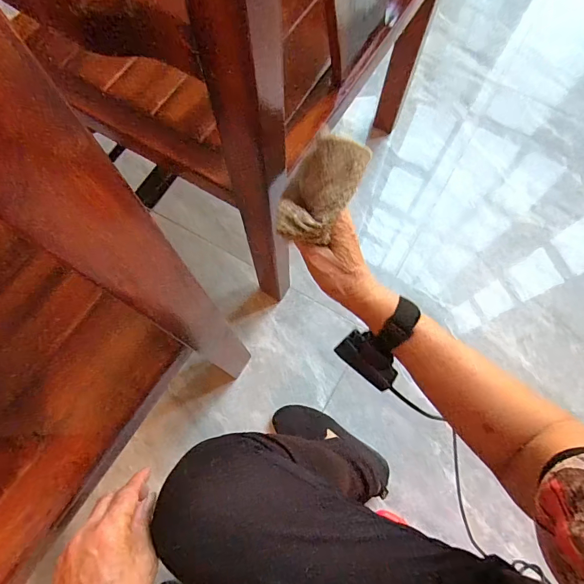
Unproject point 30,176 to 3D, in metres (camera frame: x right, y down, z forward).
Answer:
(-0.115, -0.051, 0.172)

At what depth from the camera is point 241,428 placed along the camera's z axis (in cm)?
82.0

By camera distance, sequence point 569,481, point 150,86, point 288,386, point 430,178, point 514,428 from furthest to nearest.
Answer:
point 430,178 → point 288,386 → point 150,86 → point 514,428 → point 569,481

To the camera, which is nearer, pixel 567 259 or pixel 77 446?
pixel 77 446

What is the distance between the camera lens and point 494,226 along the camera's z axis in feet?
3.218

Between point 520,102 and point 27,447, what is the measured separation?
1.335 meters

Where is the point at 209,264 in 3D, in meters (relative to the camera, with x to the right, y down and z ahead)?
(-0.192, -0.064, 0.907)

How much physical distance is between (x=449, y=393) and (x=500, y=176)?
2.804ft

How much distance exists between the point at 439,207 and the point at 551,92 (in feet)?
1.511

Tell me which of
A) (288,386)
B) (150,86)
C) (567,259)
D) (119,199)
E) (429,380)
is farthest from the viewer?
(567,259)

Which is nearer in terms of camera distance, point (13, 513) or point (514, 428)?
point (514, 428)

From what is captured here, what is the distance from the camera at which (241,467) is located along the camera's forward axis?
39.8 centimetres

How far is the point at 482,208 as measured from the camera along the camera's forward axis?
1.005 m

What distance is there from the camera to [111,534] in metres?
0.327

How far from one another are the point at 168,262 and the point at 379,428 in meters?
0.648

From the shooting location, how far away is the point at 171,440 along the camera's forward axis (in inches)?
31.70

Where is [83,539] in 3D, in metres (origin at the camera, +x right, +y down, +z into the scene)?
(-0.172, 0.205, 0.325)

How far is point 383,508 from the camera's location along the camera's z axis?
2.491 feet

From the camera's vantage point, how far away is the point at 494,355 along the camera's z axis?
34.32 inches

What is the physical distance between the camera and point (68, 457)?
17.00 inches

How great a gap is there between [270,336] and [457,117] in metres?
0.812

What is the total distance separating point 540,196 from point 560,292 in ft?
0.832
